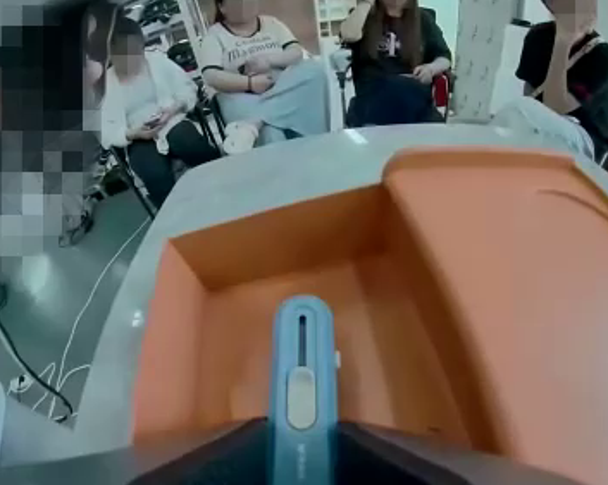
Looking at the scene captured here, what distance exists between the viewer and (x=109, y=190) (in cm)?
197.4

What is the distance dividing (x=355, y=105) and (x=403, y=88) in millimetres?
201

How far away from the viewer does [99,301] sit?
111.7 cm

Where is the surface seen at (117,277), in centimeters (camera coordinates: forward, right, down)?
(121.3, -98.8, 15.0)

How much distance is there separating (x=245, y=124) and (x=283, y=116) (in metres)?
0.142

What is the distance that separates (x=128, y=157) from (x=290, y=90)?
28.54 inches

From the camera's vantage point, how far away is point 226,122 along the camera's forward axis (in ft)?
3.439

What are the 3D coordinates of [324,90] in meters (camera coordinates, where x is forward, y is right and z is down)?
(0.926, 0.072, -0.566)

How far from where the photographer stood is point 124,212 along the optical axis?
1732 mm

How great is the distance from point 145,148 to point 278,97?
1.861ft

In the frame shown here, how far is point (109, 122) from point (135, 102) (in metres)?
0.138

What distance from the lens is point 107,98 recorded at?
89.8cm

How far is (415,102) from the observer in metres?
0.912

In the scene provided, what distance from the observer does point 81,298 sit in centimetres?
117.4

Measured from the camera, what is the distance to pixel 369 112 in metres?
0.961

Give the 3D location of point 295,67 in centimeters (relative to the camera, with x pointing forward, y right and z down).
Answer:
(86.0, -3.2, -61.5)

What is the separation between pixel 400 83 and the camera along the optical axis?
88.9 cm
